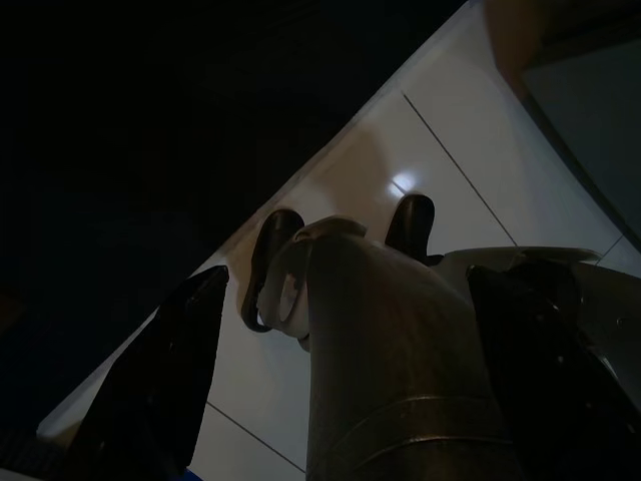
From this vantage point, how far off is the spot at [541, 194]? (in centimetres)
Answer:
Around 74.3 cm.
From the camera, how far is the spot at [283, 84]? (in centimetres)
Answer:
Looks like 60.1 cm.
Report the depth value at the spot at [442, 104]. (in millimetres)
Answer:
670 mm.
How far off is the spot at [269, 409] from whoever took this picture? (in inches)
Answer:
Approximately 27.0 in.
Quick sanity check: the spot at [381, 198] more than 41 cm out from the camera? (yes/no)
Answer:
yes
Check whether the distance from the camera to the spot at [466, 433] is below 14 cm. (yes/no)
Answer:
yes
